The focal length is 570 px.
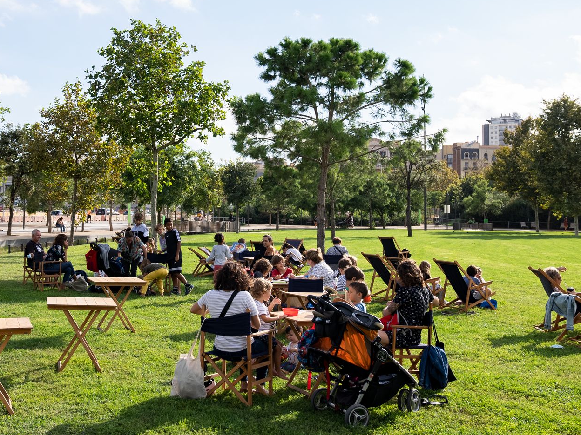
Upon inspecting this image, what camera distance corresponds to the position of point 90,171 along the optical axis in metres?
22.0

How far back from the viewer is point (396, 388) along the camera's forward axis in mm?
4771

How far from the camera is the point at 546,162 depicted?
1625 inches

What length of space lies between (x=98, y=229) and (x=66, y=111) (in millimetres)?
28448

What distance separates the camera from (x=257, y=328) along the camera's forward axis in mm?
5225

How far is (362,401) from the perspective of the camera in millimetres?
4681

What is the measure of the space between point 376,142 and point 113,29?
10.1 m

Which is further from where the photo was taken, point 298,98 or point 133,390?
point 298,98

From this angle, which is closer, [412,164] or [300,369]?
[300,369]

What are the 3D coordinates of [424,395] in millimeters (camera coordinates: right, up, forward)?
(1284, -1708, 5379)

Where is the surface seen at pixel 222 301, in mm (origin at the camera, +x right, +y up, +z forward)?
(-627, -779, 5230)

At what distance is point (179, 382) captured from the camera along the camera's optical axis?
5232 mm

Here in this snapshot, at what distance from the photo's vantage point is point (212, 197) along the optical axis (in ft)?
137

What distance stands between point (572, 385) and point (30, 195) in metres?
42.0

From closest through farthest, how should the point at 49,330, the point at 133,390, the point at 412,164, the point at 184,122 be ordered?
the point at 133,390 → the point at 49,330 → the point at 184,122 → the point at 412,164

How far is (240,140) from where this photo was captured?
63.2 ft

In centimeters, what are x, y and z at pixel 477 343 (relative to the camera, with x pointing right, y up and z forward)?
(250, -169, 749)

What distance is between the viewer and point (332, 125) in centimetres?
1715

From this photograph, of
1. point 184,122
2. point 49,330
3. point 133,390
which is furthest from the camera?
point 184,122

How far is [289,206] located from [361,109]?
120 ft

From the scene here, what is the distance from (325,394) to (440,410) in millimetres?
1025

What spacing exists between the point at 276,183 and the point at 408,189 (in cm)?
1694

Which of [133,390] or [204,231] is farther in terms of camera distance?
[204,231]
